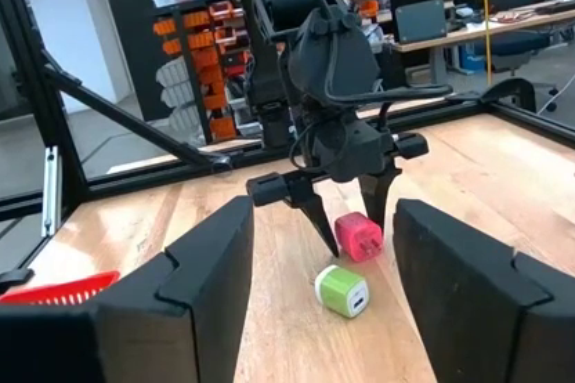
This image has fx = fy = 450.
The side of the gripper that the pink charger at <357, 231> is on is the right.
To touch the green charger at <339, 285>, the robot must shift its gripper 3.8 centimetres to the right, 18.1 centimetres down and 20.0 centimetres forward.
Along the tool axis, the pink charger at <357, 231> sits beyond the tool tip by 26.3 centimetres.
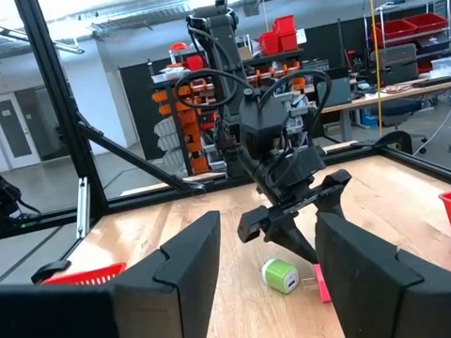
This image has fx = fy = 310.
The side of the gripper that the green charger at <278, 271> is on is the right.
Along the tool axis, the green charger at <278, 271> sits beyond the tool tip by 20.0 centimetres.
